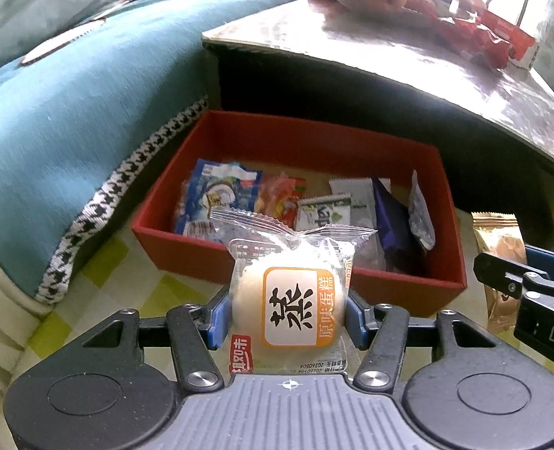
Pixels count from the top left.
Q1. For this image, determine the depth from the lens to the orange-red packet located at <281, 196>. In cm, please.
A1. 28.3 centimeters

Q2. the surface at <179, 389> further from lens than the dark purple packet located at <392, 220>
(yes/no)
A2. no

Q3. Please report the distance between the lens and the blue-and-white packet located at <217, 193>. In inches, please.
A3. 9.8 inches

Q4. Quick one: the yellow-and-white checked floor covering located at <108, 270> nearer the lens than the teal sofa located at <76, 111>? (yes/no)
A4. no

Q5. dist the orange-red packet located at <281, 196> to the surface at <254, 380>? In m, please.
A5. 0.230 meters

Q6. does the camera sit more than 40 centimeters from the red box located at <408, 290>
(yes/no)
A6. no

